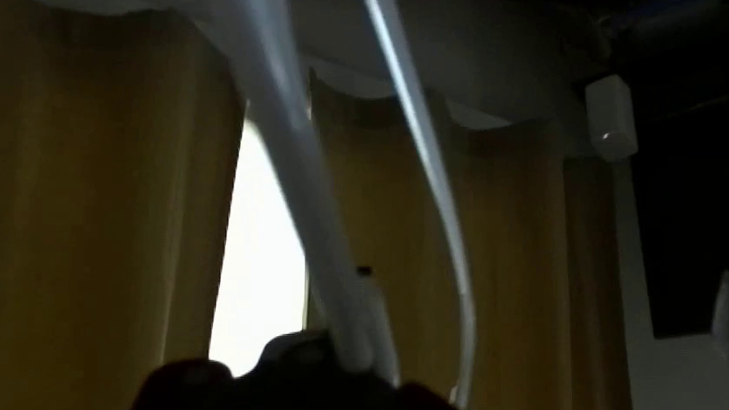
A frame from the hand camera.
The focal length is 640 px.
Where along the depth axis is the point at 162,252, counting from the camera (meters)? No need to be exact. Approximately 1.12 m.
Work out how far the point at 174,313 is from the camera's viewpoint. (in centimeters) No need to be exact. Approximately 111 cm.
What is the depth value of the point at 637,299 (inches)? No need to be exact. Approximately 65 in.
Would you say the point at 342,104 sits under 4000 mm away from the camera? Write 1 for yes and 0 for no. 1
